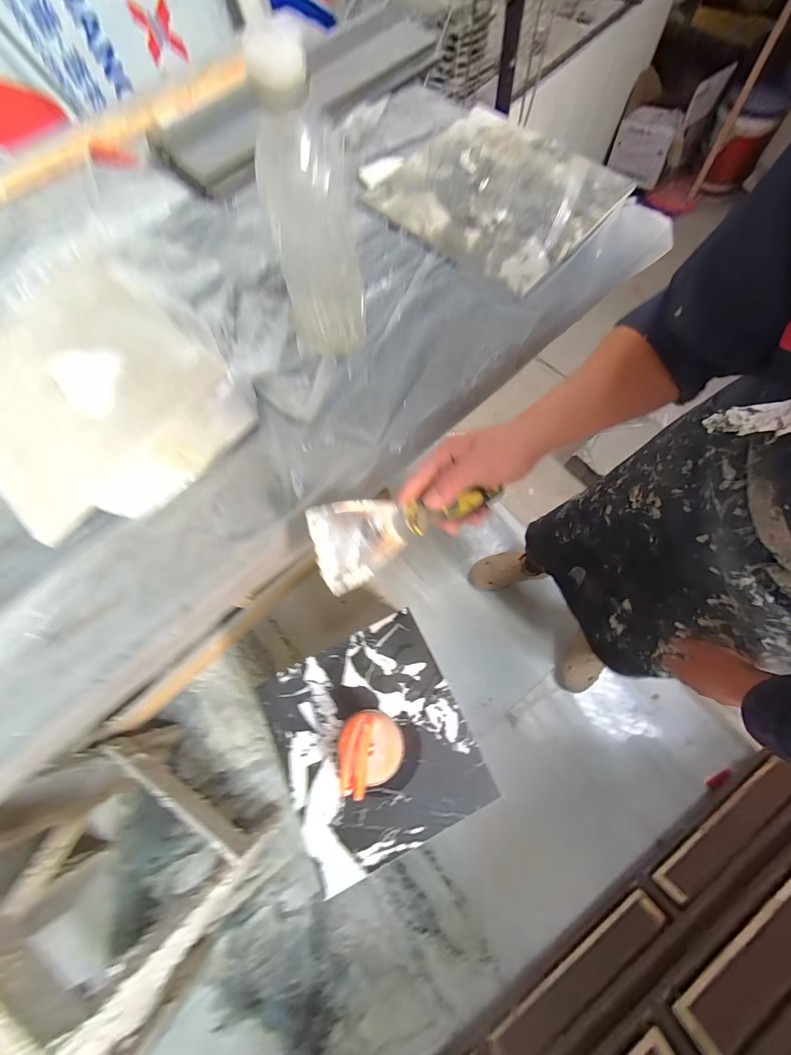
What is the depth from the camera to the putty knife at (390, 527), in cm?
33.1
